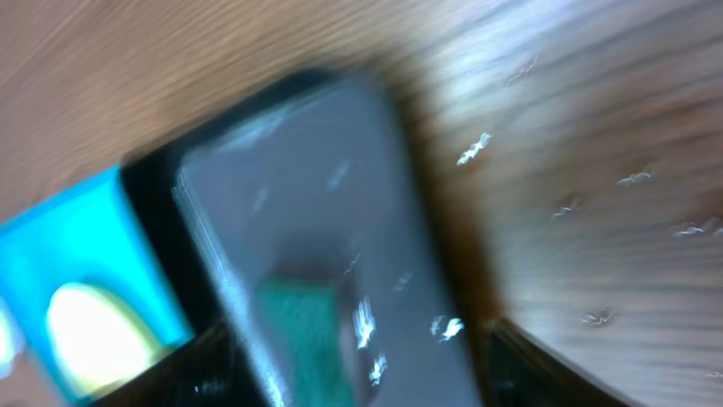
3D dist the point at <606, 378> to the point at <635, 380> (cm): 1.1
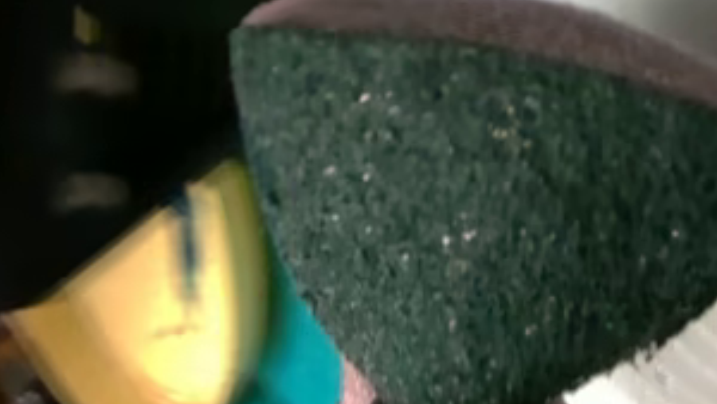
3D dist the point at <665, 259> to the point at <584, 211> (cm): 0.9
